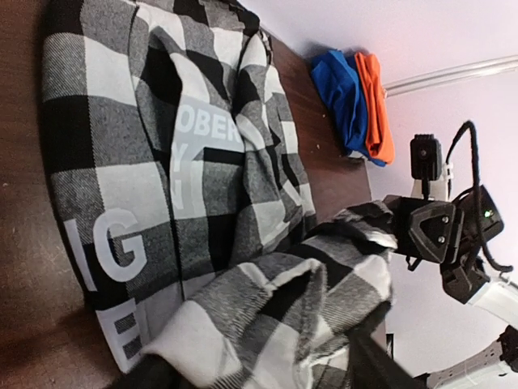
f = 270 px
Figure out the distance from the fingertips to the orange-red garment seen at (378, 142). Roughly is fine.
Answer: ~44 cm
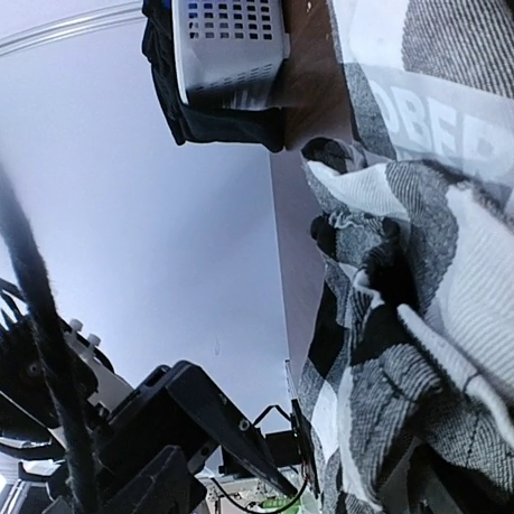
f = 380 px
Figure out the distance from the fingertips to the black cloth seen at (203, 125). Roughly is fine.
Answer: ~39 cm
